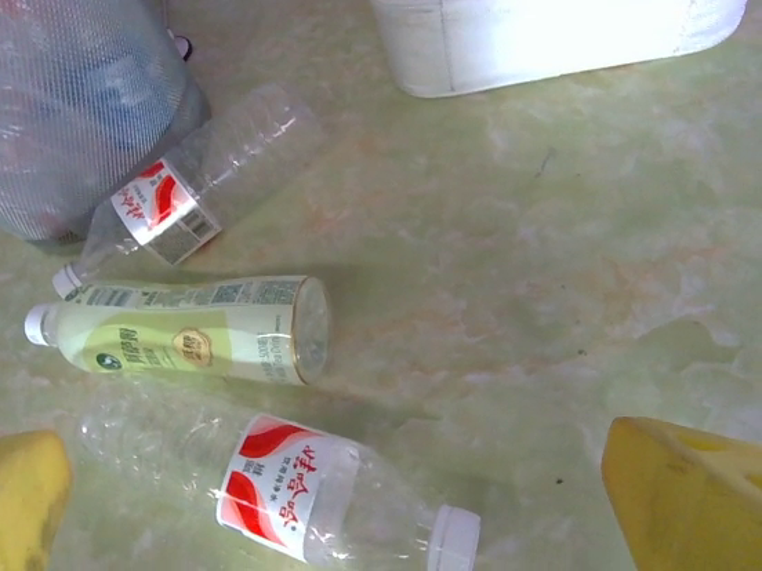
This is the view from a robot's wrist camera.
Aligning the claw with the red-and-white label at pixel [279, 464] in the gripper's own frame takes 2.4 centimeters to the left and 13.8 centimeters down.
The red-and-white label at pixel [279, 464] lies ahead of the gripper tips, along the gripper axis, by 12.4 centimeters.
